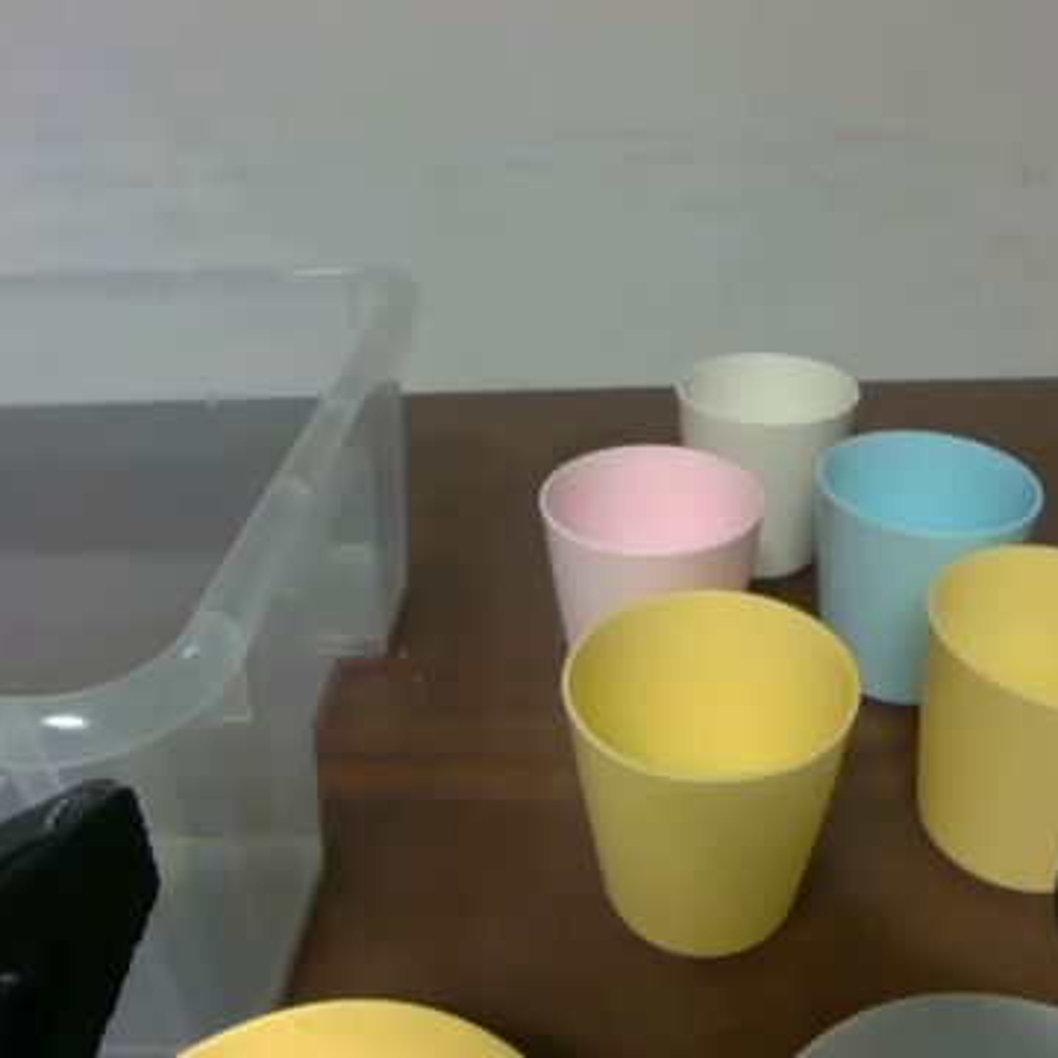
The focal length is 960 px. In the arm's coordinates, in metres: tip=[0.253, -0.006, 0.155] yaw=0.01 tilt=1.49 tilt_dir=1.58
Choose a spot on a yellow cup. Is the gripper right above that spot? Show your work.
Yellow cup: pixel (706, 680)
Spot straight below the gripper: below the image
Offset right in the image ≈ 0.027 m
Offset up in the image ≈ 0.159 m
Image right, in the arm's axes = (cos(yaw), sin(yaw)) = (cos(0.01), sin(0.01)) = (1.000, 0.010)
Image up, in the arm's axes = (-sin(yaw), cos(yaw)) = (-0.010, 1.000)
Move = offset right × image right + offset up × image up = 0.027 × (1.000, 0.010) + 0.159 × (-0.010, 1.000) = (0.025, 0.159) m
New position = tip + move = (0.253, -0.006) + (0.025, 0.159) = (0.278, 0.153) m
Distance to move = √(0.025² + 0.159²) = 0.161 m
Lined up (within 0.02 m)? 0.161 ≥ 0.02, so no
